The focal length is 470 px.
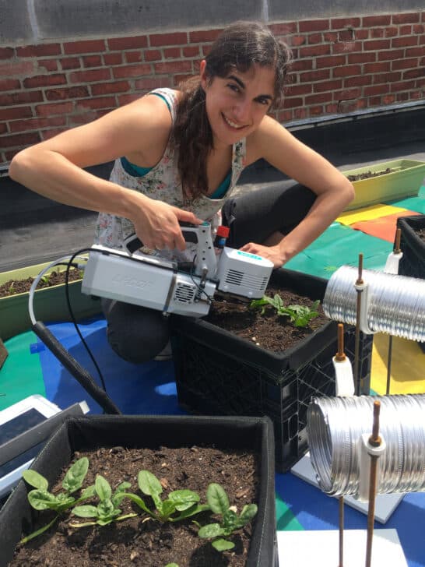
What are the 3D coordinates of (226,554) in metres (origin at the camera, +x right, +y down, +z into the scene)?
(0.02, 0.44, 0.77)

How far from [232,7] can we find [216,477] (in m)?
3.45

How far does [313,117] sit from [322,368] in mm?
3182

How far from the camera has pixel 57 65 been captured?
303 centimetres

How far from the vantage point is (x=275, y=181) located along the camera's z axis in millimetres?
3711

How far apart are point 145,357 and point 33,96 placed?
2273 mm

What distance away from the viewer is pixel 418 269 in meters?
1.71

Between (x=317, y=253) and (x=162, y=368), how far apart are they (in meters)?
1.18

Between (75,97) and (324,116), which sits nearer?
(75,97)

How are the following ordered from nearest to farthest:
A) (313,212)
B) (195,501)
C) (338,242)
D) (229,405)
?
(195,501), (229,405), (313,212), (338,242)

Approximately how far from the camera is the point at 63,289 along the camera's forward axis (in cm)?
201

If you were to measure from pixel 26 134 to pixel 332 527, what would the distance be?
2.96m

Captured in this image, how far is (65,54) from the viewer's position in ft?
9.93

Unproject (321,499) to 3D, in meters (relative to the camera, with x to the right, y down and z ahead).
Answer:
(0.28, 0.55, 1.20)

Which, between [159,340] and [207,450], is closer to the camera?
[207,450]

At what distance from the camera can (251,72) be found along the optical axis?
1253 mm

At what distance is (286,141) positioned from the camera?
1.69 metres

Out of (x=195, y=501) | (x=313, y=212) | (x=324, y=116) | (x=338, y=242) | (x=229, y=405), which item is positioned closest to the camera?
(x=195, y=501)

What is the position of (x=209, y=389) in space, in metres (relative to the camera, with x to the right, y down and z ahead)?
(-0.01, 0.32, 1.42)

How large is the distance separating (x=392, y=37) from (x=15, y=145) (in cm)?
322

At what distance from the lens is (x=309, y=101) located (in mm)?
3928

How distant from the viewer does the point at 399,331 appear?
0.95 metres
